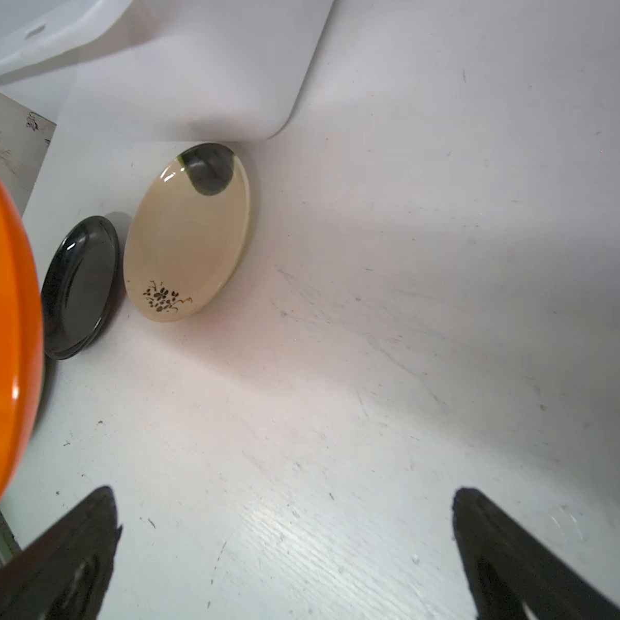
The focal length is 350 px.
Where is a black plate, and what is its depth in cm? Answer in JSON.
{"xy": [80, 278], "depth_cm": 39.8}
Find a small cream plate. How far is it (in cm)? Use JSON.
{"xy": [187, 235], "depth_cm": 31.5}
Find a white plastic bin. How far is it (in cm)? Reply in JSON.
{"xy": [142, 70], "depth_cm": 22.9}
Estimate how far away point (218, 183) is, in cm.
30.2
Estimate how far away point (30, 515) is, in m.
0.352
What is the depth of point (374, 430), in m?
0.191
